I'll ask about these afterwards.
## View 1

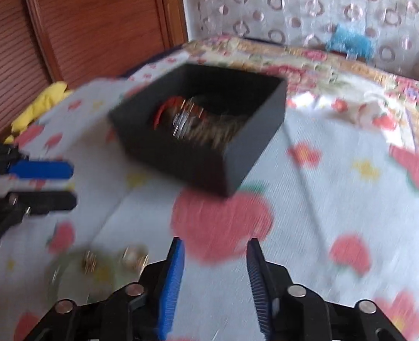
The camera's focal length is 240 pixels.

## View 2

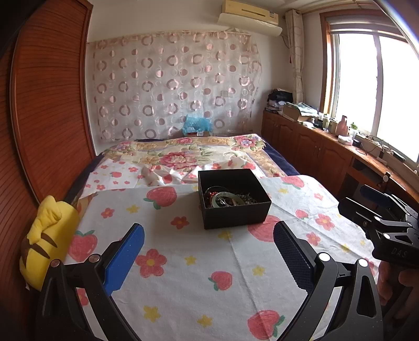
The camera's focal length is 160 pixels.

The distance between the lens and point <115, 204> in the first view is 19.8 centimetres.
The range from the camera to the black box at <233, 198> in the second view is 34.5 centimetres.
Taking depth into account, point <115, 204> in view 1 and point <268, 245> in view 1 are 13.4 centimetres apart.
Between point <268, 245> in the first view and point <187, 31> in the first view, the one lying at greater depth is point <187, 31> in the first view.
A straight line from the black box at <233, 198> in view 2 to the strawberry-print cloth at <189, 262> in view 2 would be 16.7 centimetres long.
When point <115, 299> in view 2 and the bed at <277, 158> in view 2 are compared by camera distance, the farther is the bed at <277, 158> in view 2.
